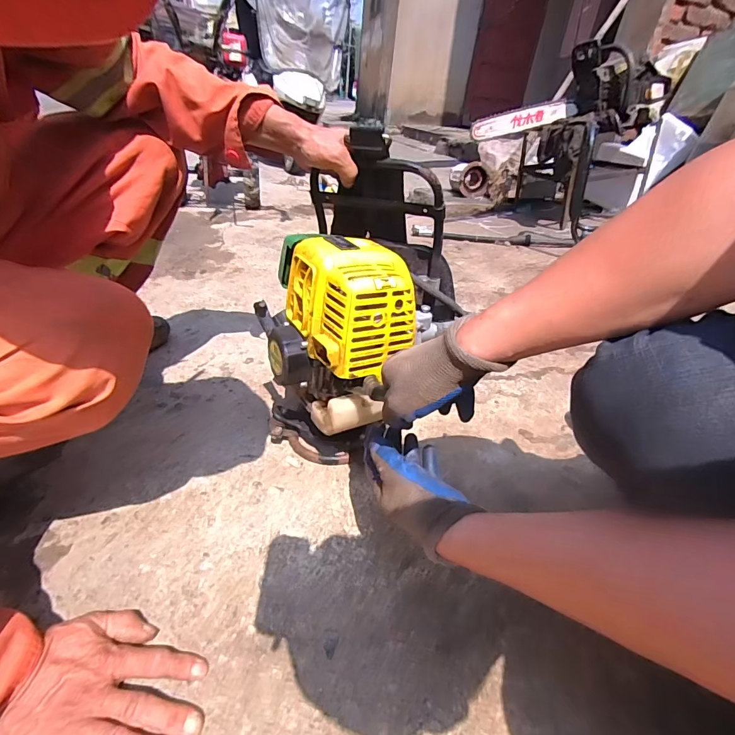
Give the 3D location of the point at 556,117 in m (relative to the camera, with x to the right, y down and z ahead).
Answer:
(0.717, -0.950, 1.548)

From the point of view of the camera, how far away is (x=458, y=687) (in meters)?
0.39

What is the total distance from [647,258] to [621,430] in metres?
0.11

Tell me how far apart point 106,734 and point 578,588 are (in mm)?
393

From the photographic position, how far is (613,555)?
0.26 m

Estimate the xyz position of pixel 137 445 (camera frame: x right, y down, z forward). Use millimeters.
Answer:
(-354, 120, 628)

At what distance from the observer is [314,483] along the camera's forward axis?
583 millimetres

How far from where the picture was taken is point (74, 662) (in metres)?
0.36

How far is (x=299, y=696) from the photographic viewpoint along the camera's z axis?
0.38 meters

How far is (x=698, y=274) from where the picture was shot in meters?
0.24

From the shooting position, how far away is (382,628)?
42.9 centimetres

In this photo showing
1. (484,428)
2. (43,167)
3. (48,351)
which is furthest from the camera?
(484,428)

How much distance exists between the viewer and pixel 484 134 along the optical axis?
1540mm

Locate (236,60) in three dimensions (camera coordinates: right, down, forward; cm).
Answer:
(-60.0, -140.0, 186.0)

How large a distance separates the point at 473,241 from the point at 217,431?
1307mm

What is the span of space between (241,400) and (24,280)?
436mm

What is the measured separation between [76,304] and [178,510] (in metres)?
0.32

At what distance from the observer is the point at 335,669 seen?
396 mm

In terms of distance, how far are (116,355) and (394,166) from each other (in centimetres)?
40.9

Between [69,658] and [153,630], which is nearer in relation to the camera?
[69,658]

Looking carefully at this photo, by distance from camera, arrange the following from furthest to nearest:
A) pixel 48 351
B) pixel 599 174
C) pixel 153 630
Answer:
1. pixel 599 174
2. pixel 153 630
3. pixel 48 351

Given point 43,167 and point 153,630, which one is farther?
point 43,167

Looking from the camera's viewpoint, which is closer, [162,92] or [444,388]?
[444,388]
